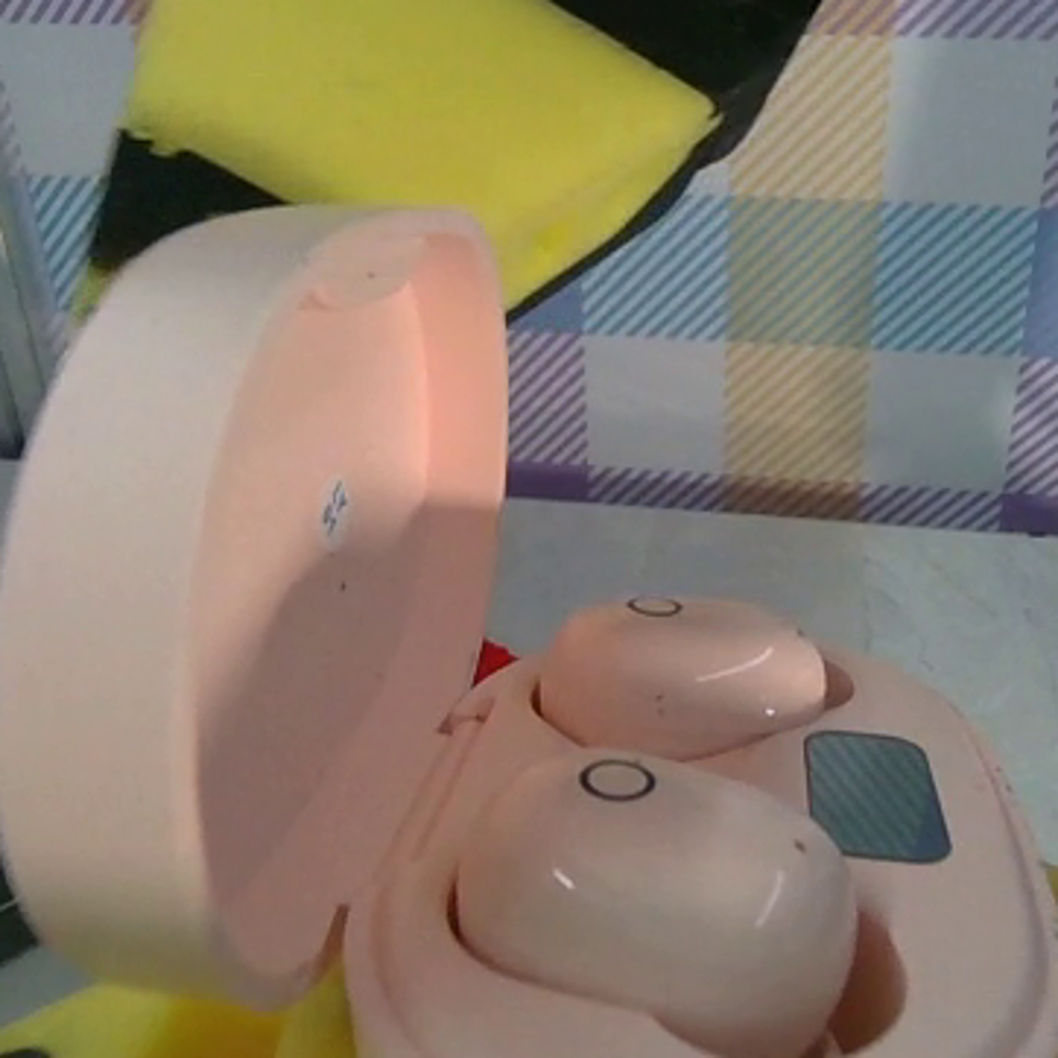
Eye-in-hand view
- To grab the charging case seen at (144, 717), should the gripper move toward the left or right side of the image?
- Left
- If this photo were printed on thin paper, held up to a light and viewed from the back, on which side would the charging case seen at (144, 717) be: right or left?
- Right
